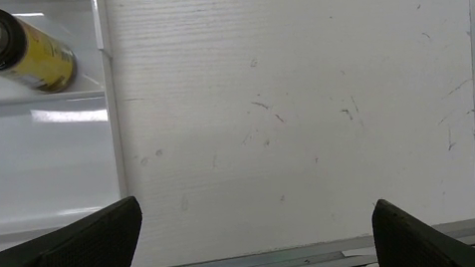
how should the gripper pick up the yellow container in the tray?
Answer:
line the jaws up across its rounded sides and close gently so it doesn't roll away.
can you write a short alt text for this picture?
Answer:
a yellow container with a dark end lies in a white tray at the left, beside a worn white surface with dark gripper tips at the lower corners.
Quick sanity check: is the yellow bottle at (13,50) closer than 30 cm to the end effector tips? (Y/N)
Answer:
Y
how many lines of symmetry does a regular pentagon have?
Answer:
a regular pentagon has five lines of symmetry.
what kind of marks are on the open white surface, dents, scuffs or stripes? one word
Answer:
scuffs
